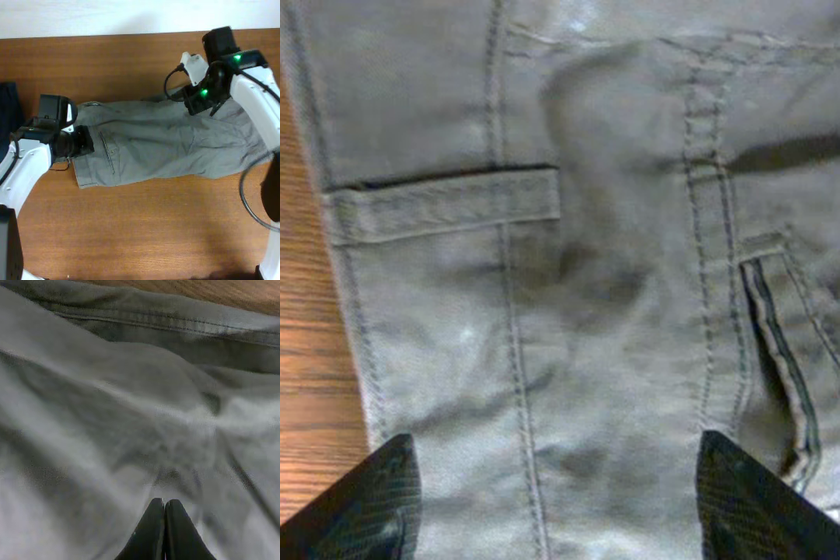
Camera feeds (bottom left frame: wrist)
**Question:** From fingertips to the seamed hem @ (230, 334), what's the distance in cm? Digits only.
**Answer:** 14.5

